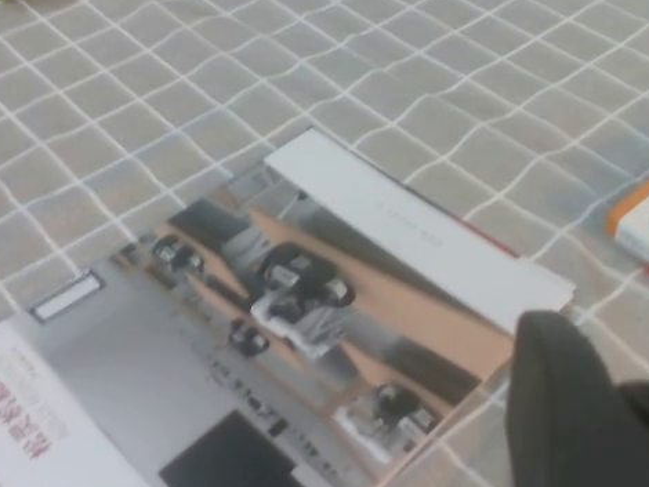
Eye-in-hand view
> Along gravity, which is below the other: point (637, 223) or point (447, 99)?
point (447, 99)
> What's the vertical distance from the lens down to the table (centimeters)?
36.7 centimeters
